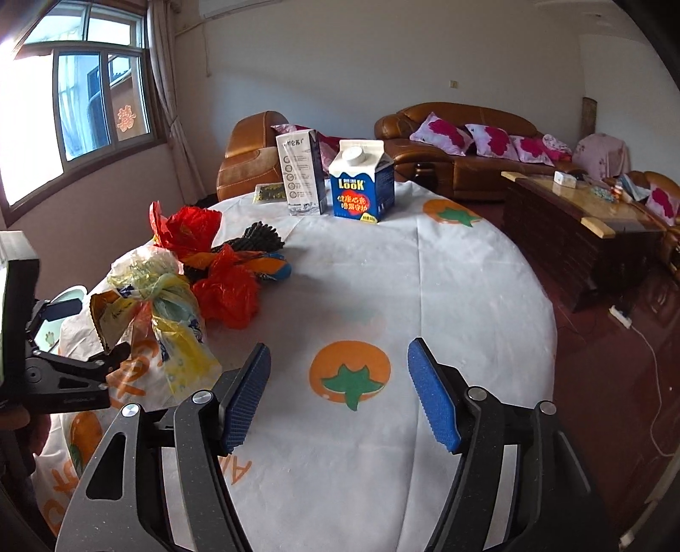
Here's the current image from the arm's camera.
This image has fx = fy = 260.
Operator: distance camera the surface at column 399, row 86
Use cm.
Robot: It's 211 cm away.
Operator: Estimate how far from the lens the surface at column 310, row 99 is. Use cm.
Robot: Somewhere near 216 cm.
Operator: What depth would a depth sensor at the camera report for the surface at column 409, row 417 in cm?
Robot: Roughly 13 cm.
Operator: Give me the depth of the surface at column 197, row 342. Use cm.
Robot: It's 15 cm away.
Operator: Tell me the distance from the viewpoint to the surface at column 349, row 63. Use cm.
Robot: 196 cm.
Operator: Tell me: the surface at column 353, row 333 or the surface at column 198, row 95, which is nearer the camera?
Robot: The surface at column 353, row 333 is closest.
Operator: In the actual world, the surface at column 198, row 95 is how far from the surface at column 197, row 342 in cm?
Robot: ~294 cm
